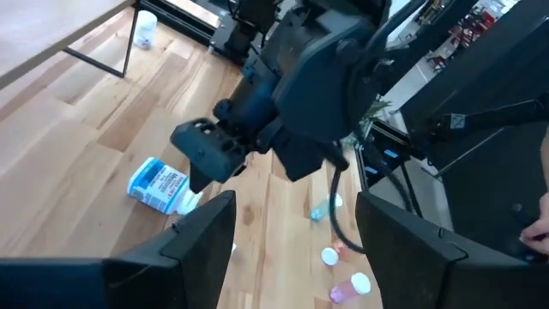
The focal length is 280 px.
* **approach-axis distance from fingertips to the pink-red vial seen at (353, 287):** 7.6 in
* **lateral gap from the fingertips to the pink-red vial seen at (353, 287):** 3.7 in right
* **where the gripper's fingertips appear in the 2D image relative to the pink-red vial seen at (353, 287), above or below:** Above
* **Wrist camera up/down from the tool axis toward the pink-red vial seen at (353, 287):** Down
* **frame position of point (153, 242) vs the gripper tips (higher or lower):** Lower
